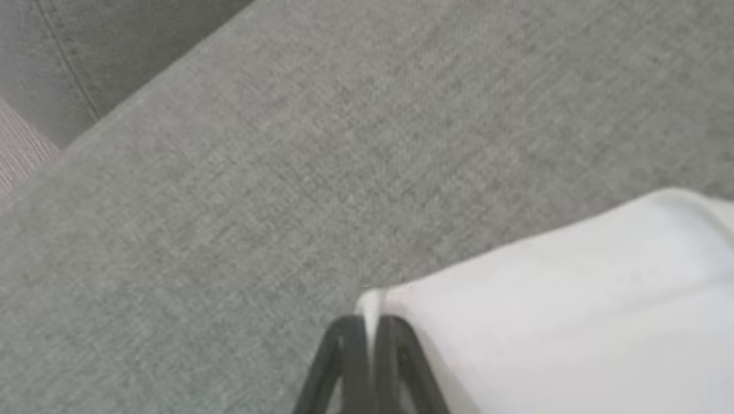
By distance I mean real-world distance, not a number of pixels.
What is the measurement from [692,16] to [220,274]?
99 millimetres

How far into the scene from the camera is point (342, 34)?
0.134 m

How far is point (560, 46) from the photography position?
0.124 meters

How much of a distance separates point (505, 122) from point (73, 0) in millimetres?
179

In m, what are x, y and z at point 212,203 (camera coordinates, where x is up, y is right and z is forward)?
(0.000, -0.030, 0.125)

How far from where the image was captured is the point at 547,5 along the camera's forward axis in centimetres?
12.8

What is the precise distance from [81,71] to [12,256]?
144 millimetres

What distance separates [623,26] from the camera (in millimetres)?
123

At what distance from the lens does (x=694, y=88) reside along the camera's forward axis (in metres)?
0.114

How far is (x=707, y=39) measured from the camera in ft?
0.389

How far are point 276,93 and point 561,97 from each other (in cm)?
5.5

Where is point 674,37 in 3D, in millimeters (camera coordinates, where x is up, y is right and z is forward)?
(31, 56, 120)

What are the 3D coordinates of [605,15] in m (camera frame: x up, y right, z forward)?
(0.036, 0.045, 0.125)

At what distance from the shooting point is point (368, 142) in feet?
0.401

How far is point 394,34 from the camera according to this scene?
132 mm

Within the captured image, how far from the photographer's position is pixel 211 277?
11.7cm

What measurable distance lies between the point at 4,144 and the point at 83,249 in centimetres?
47.5
